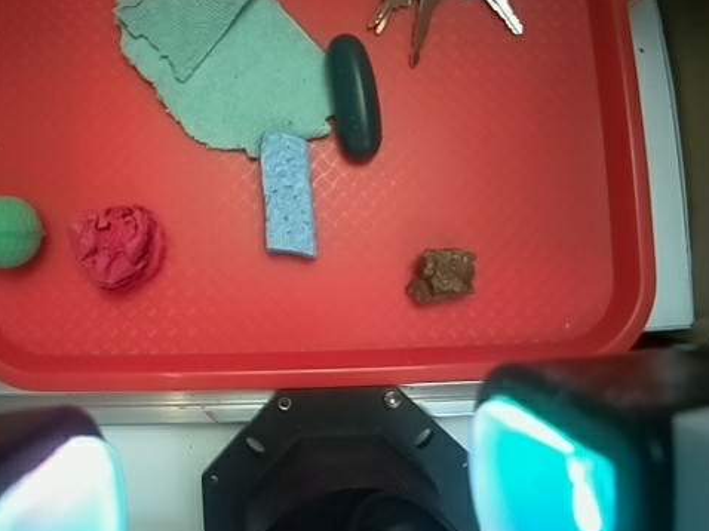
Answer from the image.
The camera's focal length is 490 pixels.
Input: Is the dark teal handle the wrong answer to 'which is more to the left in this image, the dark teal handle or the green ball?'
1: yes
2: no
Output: 1
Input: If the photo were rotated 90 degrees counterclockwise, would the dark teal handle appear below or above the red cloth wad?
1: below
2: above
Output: 2
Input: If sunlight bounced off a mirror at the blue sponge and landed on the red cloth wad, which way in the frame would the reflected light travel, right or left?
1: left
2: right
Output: 1
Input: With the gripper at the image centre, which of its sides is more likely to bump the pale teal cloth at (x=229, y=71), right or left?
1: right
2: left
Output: 2
